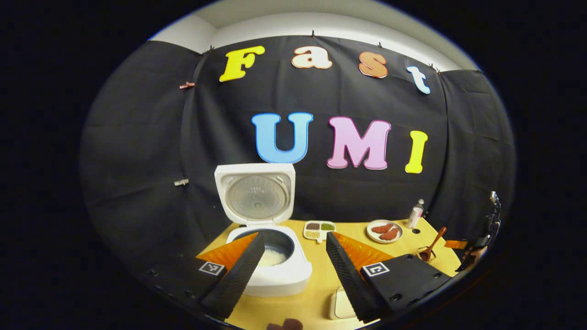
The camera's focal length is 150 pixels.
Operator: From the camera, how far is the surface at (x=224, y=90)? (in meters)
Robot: Close to 0.705 m.
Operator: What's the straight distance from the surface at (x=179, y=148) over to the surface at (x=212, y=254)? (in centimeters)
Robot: 95.7 cm
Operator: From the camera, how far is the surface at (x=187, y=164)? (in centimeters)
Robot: Estimated at 77.8 cm.
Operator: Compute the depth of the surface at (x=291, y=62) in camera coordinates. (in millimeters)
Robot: Its depth is about 637 mm.
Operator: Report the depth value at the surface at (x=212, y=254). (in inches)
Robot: I'd estimate 3.4 in.
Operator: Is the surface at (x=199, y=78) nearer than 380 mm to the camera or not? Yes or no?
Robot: No
